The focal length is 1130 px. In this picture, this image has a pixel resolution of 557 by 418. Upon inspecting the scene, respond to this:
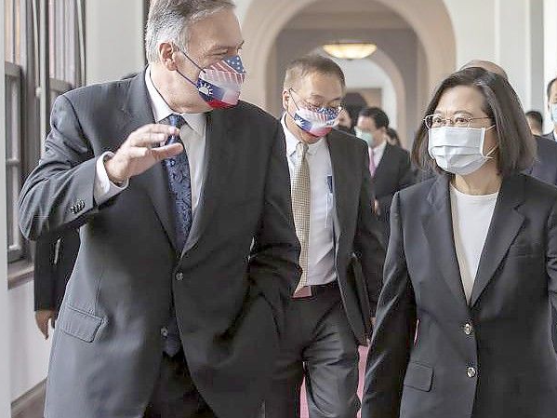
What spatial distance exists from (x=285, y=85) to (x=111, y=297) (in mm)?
2214

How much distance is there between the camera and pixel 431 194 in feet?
10.6

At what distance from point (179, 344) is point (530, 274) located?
1002 millimetres

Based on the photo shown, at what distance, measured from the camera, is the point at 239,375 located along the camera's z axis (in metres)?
2.71

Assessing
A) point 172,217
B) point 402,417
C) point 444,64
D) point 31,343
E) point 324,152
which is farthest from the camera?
point 444,64

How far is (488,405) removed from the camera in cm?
307

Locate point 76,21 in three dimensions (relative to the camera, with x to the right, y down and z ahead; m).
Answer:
(-1.40, -1.30, 7.88)

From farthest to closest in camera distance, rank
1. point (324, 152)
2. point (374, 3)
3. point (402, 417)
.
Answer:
point (374, 3), point (324, 152), point (402, 417)

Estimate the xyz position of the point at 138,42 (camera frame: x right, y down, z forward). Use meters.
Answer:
(-0.99, -1.17, 8.00)

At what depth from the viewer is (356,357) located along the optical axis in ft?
14.2

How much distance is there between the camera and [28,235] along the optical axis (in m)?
2.48

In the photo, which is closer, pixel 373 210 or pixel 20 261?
pixel 373 210

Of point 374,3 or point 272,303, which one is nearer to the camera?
point 272,303

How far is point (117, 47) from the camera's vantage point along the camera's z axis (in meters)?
7.97

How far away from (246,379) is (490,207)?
2.96 ft

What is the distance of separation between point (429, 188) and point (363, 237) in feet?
4.47

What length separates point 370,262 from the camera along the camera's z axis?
4564 mm

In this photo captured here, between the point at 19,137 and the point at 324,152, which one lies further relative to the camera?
the point at 19,137

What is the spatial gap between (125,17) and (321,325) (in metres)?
4.28

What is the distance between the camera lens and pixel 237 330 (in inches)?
108

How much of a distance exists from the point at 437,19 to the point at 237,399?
1483 centimetres

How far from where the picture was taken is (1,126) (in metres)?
4.97

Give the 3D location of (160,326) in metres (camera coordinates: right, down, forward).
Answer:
(-0.27, 0.27, 2.61)
